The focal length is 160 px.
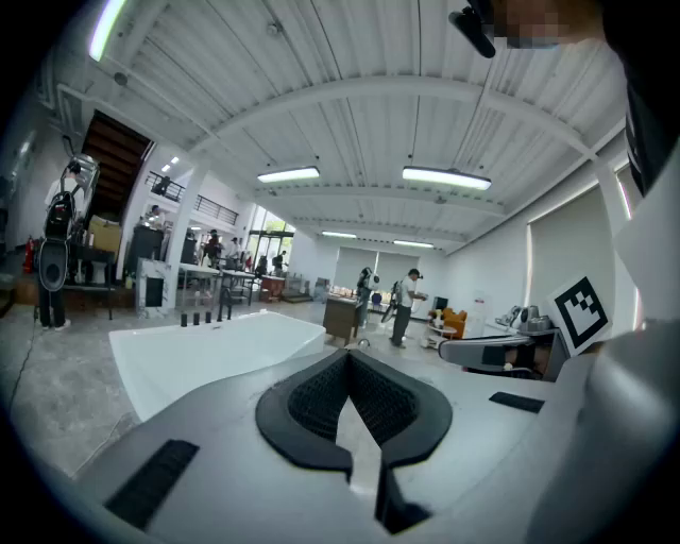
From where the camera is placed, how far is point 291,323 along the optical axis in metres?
1.598

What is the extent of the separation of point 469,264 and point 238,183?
6201mm

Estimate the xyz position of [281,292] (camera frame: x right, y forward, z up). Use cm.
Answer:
(-208.3, 497.9, -68.7)

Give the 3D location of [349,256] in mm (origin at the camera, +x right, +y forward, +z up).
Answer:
(129, 5593, 526)

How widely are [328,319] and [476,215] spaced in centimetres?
362.9

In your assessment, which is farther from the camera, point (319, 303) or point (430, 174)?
point (319, 303)

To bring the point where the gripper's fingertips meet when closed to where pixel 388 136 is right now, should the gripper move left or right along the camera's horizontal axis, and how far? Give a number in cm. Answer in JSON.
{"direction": "right", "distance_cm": 52.5}

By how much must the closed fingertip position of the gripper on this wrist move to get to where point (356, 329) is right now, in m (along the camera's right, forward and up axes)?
(0.208, 2.916, -1.086)

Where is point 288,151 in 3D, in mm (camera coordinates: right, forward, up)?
(-897, 2113, 1900)

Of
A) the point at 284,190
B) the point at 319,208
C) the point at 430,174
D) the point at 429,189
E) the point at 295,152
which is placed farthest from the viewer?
the point at 319,208

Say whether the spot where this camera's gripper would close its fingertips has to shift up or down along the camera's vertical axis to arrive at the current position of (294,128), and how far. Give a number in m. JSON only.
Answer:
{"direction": "up", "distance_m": 1.943}

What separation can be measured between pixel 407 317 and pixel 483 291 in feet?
6.606

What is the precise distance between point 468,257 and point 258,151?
551.7 cm

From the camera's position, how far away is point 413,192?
257.8 cm

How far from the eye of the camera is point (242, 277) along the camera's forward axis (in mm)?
3378

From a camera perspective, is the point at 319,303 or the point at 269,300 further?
the point at 319,303

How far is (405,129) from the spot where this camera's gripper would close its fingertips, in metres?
2.287

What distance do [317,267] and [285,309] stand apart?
1.991 metres

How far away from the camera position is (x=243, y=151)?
6.862 feet

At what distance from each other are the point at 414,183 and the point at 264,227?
17.247 feet

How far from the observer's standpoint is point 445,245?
5007 millimetres

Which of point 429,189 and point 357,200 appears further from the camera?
point 357,200

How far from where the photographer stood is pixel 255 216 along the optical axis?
5.517m

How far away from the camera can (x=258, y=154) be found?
7.189 ft

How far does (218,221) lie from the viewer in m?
5.053

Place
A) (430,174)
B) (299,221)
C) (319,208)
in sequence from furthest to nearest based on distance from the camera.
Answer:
1. (299,221)
2. (319,208)
3. (430,174)

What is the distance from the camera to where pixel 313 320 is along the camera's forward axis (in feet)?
12.254
